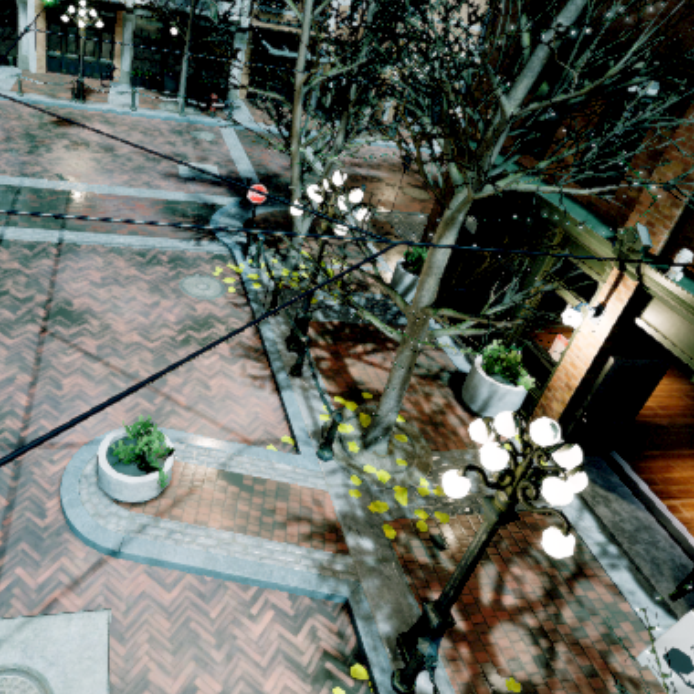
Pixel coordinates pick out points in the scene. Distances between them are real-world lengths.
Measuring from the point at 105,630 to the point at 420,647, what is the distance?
3.45 meters

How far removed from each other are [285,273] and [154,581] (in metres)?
8.33

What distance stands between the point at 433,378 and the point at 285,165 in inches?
481

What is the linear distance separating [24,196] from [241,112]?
1350 centimetres

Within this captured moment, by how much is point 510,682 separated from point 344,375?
548 cm

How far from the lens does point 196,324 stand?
38.3 ft

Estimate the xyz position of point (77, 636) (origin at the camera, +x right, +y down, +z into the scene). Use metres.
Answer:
(-3.01, 3.19, 6.44)

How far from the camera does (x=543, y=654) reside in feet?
26.2

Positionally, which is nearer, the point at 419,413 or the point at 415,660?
the point at 415,660

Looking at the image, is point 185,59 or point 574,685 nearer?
point 574,685

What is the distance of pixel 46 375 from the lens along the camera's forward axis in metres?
9.36

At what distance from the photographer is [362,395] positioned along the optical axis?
1110 centimetres

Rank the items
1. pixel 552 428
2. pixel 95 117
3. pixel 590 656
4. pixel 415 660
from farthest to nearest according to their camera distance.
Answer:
pixel 95 117, pixel 590 656, pixel 415 660, pixel 552 428

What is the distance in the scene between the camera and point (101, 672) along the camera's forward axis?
6246 millimetres

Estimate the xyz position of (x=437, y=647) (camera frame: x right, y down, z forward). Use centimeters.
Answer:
(95, 334, 717)

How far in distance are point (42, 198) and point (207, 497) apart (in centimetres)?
1051

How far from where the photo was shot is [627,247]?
905 centimetres

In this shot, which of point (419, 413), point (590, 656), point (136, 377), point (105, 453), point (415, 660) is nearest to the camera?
point (415, 660)

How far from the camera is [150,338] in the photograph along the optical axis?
1089 centimetres

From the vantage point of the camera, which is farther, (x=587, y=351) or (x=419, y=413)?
(x=419, y=413)

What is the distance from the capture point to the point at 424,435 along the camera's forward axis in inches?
420

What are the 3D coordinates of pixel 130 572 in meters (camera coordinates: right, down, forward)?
(-2.71, 2.77, 7.21)

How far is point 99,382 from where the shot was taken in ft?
31.5
